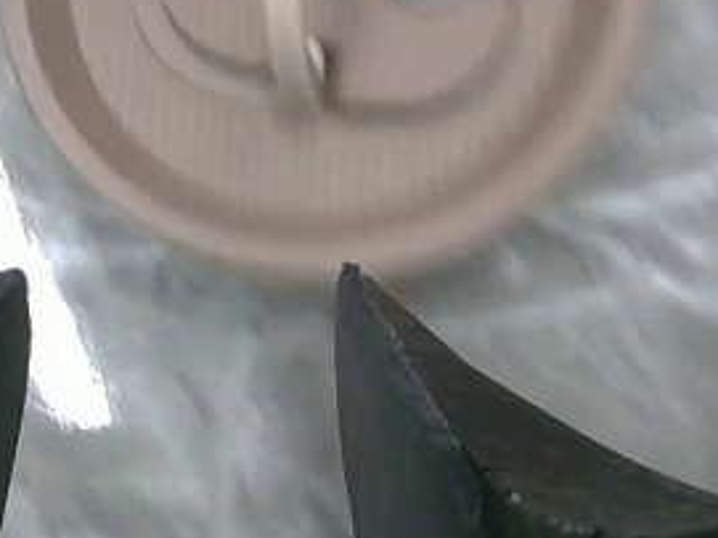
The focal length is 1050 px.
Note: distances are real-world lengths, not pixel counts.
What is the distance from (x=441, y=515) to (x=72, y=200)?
0.178 m

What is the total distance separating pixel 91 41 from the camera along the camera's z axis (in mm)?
186

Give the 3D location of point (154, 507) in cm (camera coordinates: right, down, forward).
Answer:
(-4.6, 5.3, 23.6)

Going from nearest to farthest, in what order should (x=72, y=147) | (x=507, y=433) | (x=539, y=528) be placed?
(x=539, y=528) < (x=507, y=433) < (x=72, y=147)

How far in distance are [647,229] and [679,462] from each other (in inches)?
1.99

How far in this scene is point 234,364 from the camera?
238 millimetres

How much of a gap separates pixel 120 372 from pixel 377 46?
102mm

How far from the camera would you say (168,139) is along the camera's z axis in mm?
186

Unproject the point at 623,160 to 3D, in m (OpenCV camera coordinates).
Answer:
(0.059, -0.025, 0.243)

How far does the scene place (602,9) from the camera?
0.184 metres

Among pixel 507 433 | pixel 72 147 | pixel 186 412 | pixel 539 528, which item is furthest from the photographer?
pixel 186 412

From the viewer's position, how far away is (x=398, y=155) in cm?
18.5

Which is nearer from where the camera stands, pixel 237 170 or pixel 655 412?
pixel 237 170

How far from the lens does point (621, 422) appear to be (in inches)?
9.44

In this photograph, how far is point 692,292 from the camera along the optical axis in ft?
0.793

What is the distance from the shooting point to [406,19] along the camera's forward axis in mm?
182

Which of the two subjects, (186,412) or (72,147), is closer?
(72,147)

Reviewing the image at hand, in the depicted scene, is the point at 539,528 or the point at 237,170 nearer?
the point at 539,528

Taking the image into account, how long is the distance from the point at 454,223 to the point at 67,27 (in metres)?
0.078

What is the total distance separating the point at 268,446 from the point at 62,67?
100 millimetres

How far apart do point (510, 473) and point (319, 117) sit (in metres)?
0.112

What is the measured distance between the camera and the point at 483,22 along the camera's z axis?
0.182 metres

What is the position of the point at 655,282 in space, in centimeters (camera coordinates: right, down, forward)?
(6.4, 0.2, 24.2)
